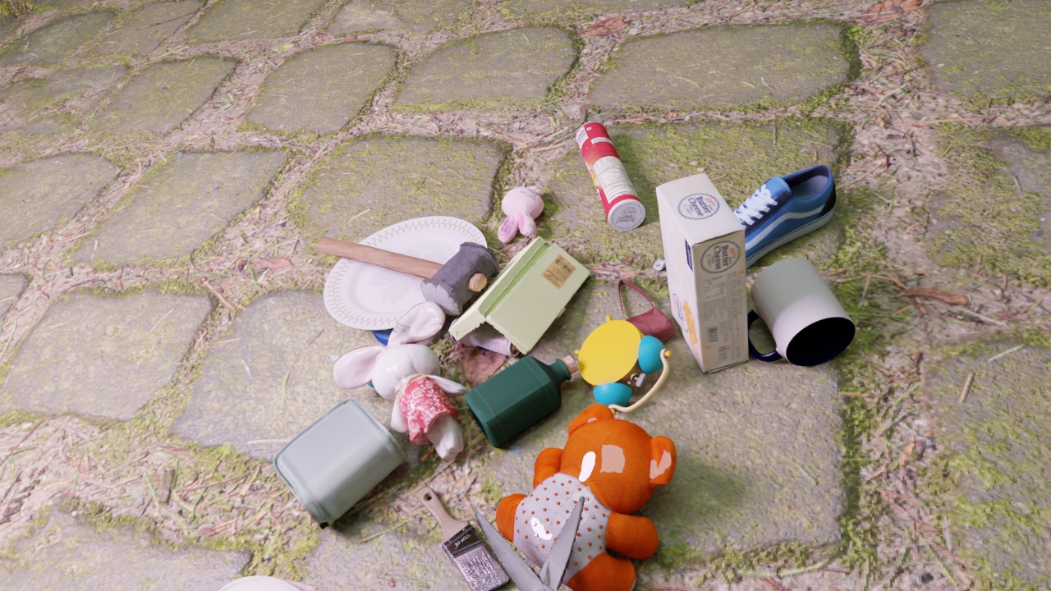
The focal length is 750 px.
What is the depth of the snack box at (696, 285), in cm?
82.9
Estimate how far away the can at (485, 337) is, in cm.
96.3
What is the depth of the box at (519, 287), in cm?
96.1
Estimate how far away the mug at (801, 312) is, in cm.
85.3
